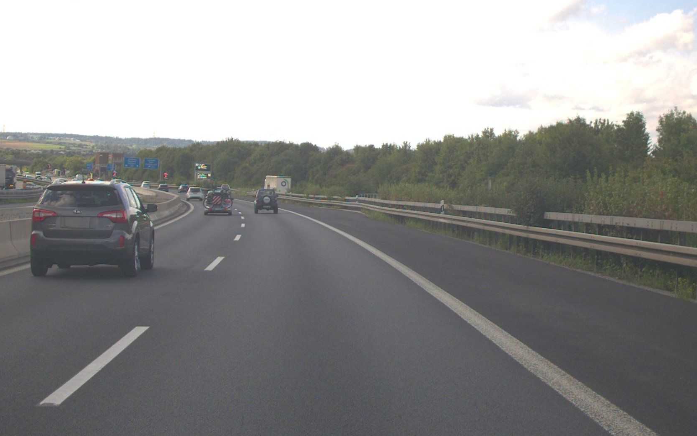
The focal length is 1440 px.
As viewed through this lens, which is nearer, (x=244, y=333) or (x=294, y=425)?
(x=294, y=425)

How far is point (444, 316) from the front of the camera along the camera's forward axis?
59.8ft

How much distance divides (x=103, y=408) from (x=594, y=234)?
2281 cm

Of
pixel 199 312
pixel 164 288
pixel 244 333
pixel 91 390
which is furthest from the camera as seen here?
pixel 164 288

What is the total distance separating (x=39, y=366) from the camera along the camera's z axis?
12663 millimetres

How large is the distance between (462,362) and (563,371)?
0.98m

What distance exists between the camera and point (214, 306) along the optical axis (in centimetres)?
1911

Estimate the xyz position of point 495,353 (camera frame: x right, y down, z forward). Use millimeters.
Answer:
(1431, 1315, 14006)

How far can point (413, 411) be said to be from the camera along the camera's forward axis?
1031cm

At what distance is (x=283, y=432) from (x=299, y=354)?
4.42 metres

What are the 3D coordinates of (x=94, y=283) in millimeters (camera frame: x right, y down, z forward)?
(-4187, 1071, 23599)

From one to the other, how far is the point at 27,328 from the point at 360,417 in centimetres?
706

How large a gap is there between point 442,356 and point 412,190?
63413mm

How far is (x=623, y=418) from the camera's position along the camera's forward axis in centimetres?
998

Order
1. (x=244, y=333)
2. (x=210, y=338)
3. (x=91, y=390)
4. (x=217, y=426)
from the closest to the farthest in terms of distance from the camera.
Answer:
(x=217, y=426) < (x=91, y=390) < (x=210, y=338) < (x=244, y=333)

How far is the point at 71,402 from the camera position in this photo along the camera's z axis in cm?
1046

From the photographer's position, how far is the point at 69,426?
9336mm

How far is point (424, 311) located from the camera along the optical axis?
18.7 meters

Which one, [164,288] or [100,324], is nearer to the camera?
[100,324]

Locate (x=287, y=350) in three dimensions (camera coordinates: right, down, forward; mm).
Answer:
(-596, 1279, 14020)

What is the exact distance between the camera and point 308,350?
14.1 metres

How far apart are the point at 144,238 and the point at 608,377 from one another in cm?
1396

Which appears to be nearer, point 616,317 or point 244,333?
point 244,333
